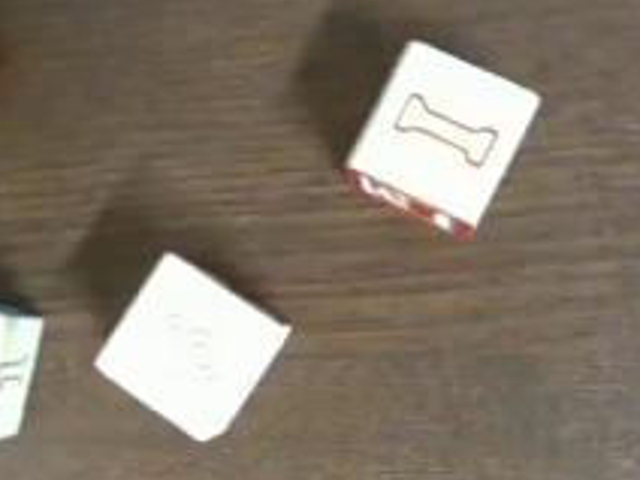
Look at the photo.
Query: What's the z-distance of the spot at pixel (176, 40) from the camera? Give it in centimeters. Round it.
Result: 25
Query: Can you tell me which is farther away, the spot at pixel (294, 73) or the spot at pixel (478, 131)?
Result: spot at pixel (294, 73)
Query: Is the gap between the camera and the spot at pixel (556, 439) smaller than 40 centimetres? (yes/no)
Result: yes
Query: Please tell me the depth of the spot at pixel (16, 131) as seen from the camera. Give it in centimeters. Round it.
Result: 25
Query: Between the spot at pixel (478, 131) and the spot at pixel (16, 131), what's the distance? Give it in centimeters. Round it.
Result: 12
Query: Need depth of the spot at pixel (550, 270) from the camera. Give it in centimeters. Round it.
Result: 24
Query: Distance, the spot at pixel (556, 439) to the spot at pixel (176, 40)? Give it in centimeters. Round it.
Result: 13
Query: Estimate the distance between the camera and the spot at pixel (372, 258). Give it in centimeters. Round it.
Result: 24
